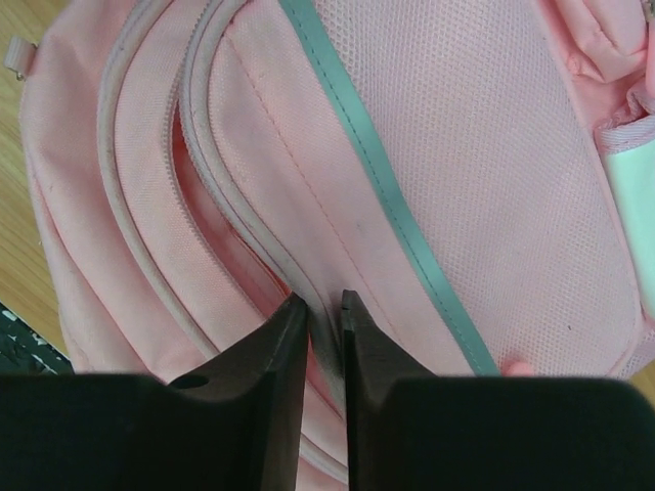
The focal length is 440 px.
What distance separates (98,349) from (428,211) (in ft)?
0.448

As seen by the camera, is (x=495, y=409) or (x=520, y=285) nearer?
(x=495, y=409)

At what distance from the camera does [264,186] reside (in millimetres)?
129

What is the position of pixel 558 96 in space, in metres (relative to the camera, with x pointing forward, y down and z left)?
(0.162, -0.056, -0.087)

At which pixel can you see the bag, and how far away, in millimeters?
(486, 153), 159 millimeters

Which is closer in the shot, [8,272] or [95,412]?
[95,412]

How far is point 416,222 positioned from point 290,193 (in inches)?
1.97

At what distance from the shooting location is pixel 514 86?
15.5 cm

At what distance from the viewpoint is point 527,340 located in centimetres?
19.0

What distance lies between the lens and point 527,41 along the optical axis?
151mm

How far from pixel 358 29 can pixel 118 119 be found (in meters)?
0.083

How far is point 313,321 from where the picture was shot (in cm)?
14.0

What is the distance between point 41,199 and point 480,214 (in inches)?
6.28

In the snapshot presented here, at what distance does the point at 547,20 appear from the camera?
164mm

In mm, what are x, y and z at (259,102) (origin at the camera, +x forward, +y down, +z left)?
(127, -41, 19)

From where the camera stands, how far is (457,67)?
0.146m

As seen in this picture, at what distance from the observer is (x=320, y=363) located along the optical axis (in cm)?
14.8

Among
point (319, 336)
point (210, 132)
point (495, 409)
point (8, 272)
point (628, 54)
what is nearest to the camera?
point (495, 409)
